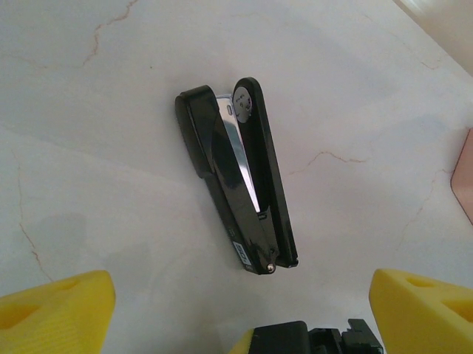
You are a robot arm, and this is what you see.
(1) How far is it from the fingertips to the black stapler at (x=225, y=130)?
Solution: 13.6 centimeters.
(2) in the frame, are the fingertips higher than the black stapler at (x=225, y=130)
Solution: No.
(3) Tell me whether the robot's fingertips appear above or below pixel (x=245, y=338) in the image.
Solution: Above.
